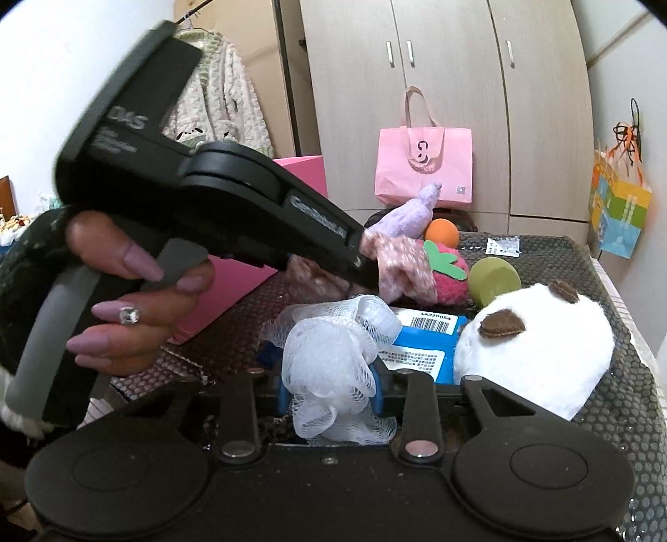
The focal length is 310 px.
From the camera, how far is pixel <223, 191>, in meters?
approximately 0.100 meters
Based on this photo, what's the distance between pixel <95, 238> and pixel <142, 343>, in meters?
approximately 0.051 meters
Can you tell me whether pixel <555, 204> or pixel <567, 395> is closer to the camera?
pixel <567, 395>
